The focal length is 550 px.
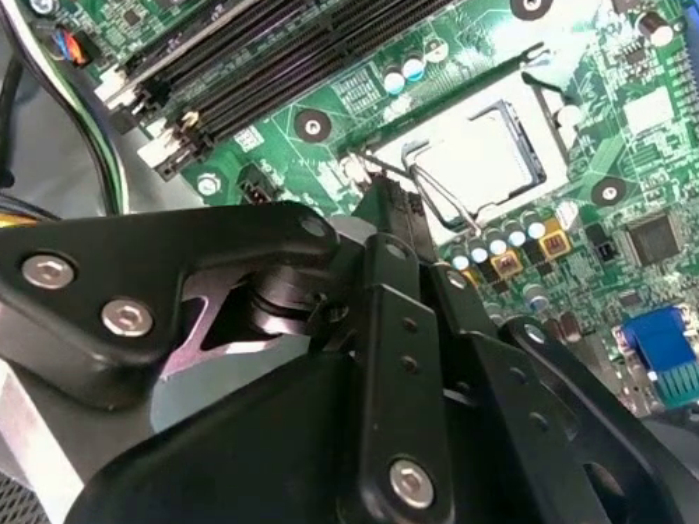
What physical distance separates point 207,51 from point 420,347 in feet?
0.382

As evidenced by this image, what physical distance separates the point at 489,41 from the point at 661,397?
0.159m

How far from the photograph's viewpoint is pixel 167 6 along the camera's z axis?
15.7cm

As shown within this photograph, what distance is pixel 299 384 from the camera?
0.263 feet

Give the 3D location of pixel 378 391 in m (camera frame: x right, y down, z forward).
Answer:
(0.004, 0.018, 0.076)

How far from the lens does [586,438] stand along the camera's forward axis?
100 mm

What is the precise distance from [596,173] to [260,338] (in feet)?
0.459

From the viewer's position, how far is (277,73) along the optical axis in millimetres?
166

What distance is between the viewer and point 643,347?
0.226 m

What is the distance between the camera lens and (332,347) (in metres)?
0.101

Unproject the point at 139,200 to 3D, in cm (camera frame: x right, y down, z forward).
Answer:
(-8.1, -2.4, 21.2)

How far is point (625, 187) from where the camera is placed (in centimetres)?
19.5

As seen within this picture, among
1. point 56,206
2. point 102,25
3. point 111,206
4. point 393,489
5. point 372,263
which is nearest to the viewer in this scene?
point 393,489

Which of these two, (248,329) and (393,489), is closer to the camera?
(393,489)

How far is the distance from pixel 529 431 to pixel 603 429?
2.6 centimetres

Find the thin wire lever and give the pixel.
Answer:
(448, 197)

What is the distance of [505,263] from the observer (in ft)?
0.687

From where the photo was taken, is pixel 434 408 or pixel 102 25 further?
pixel 102 25
